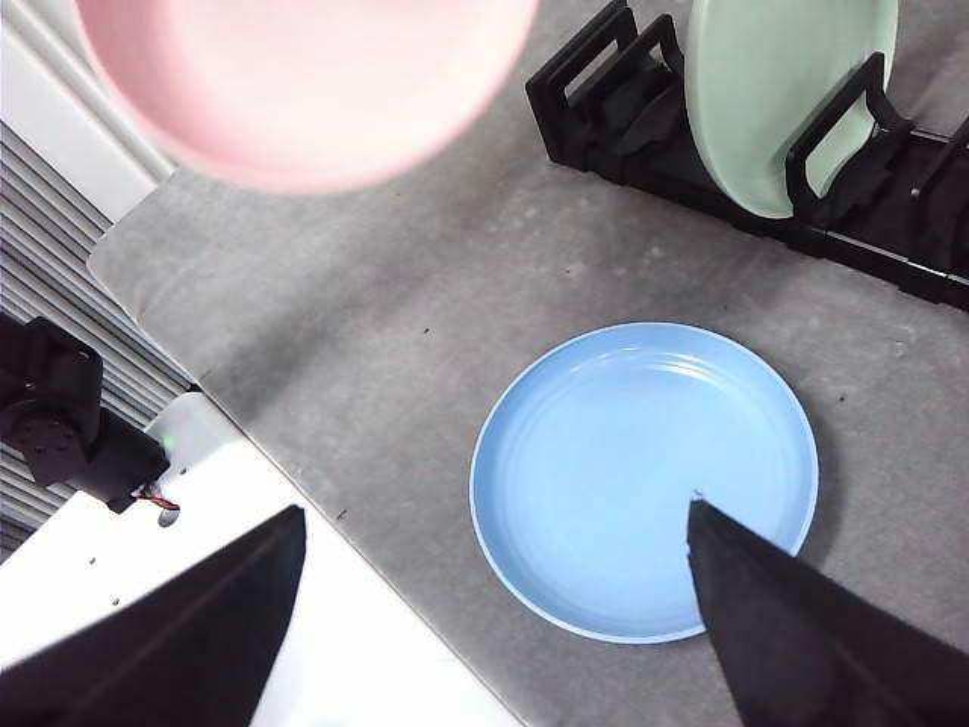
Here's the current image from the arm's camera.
What's the along-axis gap between the gripper tips and the blue plate seen at <633, 420> (mm)? Roughly is fine. Digits only.
Answer:
286
L/R offset to the pink plate seen at <270, 94> from the tips (mm)? Roughly is fine. Digits only. Positive means right.
Answer:
-107
In the image seen by the wrist camera, must the arm shift upward or downward to aim at the green plate seen at <765, 59>?
Answer:
up
If the hand keeps moving straight where it points, how far until the fingertips are level with the pink plate seen at <270, 94> (mm)? Roughly is fine. Digits only.
Answer:
243
